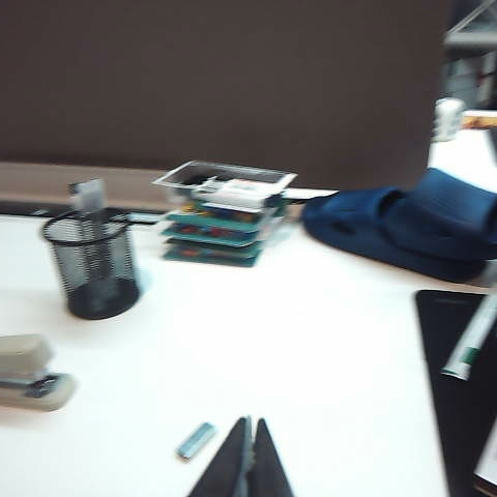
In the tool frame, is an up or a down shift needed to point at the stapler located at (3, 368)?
Move the gripper down.
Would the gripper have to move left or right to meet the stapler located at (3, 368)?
I'm going with left.
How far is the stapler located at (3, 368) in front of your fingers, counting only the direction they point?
That'd be 22.0 cm.
